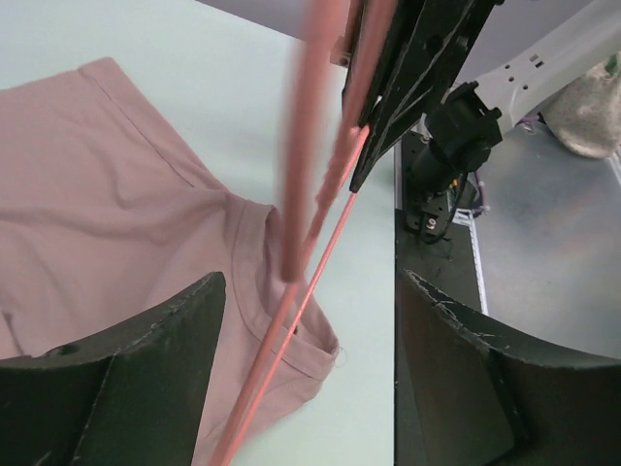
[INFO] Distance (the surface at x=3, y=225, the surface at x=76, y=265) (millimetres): 77
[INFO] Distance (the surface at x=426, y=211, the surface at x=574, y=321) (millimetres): 253
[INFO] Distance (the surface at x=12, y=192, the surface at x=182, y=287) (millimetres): 193
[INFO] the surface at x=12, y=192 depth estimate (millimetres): 370
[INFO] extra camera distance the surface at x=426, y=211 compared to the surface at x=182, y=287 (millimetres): 151
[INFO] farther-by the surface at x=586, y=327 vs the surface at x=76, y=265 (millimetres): 163
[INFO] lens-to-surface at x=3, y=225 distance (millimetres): 351
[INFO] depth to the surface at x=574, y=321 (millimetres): 514
